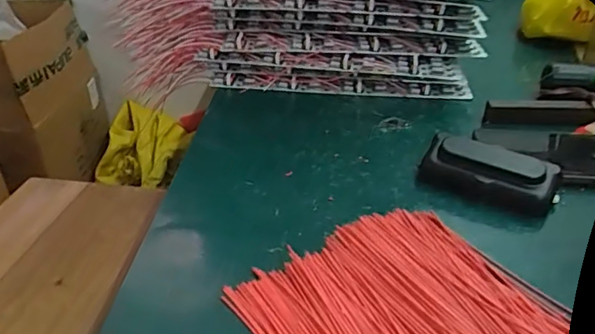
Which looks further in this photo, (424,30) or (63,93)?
(63,93)

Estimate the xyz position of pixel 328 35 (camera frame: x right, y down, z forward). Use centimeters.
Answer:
(3.4, -14.4, 56.3)

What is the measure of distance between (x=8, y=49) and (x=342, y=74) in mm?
891

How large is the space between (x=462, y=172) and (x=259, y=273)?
191 mm

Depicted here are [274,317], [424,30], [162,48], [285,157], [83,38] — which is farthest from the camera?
[83,38]

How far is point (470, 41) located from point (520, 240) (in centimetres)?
24.0

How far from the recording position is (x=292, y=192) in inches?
16.66

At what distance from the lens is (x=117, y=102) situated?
1.533 metres

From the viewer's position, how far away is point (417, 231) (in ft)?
1.189

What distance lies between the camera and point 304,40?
0.569 meters

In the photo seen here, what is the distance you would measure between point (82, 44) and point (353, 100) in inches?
44.77

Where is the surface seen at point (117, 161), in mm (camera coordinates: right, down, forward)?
(-502, -16, 1435)

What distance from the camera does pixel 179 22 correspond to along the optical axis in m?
0.609

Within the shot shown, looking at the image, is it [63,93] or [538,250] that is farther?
[63,93]

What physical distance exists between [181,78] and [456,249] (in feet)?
1.348

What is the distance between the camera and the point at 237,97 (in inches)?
23.51

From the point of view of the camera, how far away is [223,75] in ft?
1.933

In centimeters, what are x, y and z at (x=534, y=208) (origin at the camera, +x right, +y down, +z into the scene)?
(18.4, 3.3, 39.9)

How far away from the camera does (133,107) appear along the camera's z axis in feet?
4.930

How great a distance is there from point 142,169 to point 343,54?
1034mm

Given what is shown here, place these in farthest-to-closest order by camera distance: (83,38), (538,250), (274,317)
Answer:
(83,38), (538,250), (274,317)

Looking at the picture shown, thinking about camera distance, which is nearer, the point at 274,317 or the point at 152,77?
the point at 274,317

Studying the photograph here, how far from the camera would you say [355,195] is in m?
0.424
